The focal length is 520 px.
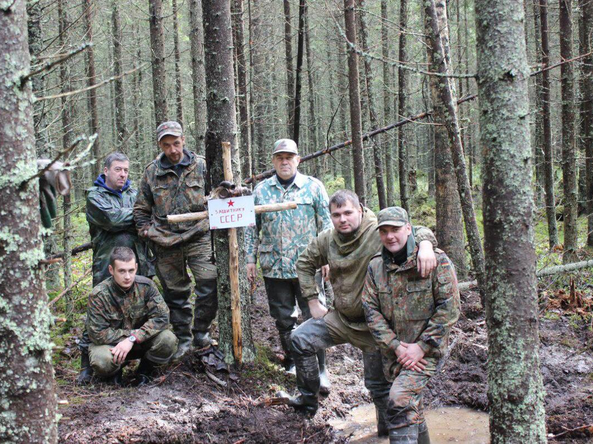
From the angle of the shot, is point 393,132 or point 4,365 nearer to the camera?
point 4,365

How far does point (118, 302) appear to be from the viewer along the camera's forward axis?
5.58m

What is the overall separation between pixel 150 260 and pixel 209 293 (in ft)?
2.79

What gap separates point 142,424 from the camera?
15.0 ft

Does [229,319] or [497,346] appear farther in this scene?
[229,319]

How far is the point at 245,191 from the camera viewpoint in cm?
568

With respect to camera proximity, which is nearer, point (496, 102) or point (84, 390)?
point (496, 102)

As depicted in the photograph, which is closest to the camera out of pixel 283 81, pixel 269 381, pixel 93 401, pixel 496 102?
pixel 496 102

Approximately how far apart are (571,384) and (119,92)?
15155 millimetres

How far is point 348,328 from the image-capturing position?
197 inches

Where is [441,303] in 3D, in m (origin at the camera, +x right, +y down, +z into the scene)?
(1.16, 0.66, 4.19)

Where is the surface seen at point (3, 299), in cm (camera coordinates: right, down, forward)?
(-140, 37, 245)

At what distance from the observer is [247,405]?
17.5 ft

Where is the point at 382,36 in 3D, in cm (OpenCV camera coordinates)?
(310, -667, 1876)

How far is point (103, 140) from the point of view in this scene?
29.5 metres

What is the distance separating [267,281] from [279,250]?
46 cm

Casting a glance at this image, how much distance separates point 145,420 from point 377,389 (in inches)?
85.8

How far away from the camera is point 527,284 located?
333 cm

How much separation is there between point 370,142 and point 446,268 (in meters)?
10.2

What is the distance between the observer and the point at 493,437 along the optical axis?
350 centimetres

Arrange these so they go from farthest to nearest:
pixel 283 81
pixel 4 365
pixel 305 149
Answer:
pixel 305 149 → pixel 283 81 → pixel 4 365

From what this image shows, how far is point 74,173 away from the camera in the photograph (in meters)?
23.7

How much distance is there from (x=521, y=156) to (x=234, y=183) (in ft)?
10.8
